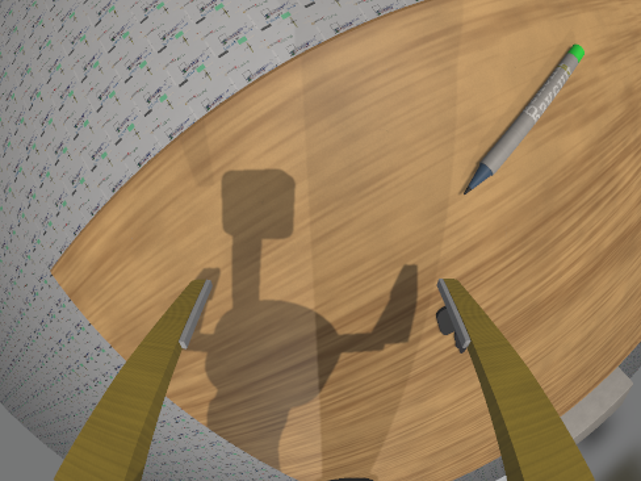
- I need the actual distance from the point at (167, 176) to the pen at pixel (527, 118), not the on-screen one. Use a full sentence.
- The real-world distance between the point at (167, 176) and the pen at pixel (527, 118) is approximately 19.8 cm.
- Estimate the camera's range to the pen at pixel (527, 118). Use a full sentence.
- In this image, the depth of the pen at pixel (527, 118) is roughly 12.2 cm.
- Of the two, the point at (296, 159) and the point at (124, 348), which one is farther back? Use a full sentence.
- Of the point at (296, 159) and the point at (124, 348), the one sitting further away is the point at (124, 348).
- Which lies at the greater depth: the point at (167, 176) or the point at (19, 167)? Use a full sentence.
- Looking at the point at (167, 176) and the point at (19, 167), the one further back is the point at (19, 167).
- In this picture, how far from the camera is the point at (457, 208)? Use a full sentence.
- The point at (457, 208) appears at a camera distance of 14.9 cm.
